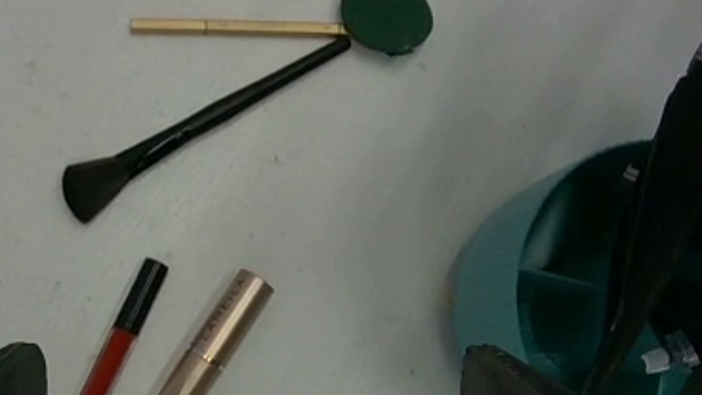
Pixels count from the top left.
Swinging the camera to the right, is the gold tube lost from view later or earlier than the middle of the current shot?
earlier
Which way should the wrist camera pan, right or left, to push the gold tube out of the image soonest?
right
